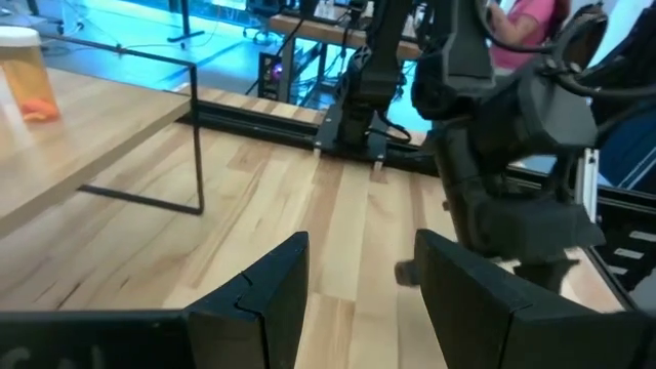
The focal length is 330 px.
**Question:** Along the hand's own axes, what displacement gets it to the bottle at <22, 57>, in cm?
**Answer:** 21.9 centimetres left, 6.2 centimetres up and 14.1 centimetres forward

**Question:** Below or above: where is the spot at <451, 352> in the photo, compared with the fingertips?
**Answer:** below

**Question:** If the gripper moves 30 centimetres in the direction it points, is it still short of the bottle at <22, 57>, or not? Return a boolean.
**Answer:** false

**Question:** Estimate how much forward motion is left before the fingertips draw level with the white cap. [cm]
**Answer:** 13.9 centimetres

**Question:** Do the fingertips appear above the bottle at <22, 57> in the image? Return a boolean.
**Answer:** false

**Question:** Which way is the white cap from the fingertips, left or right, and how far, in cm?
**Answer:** 21.6 centimetres left

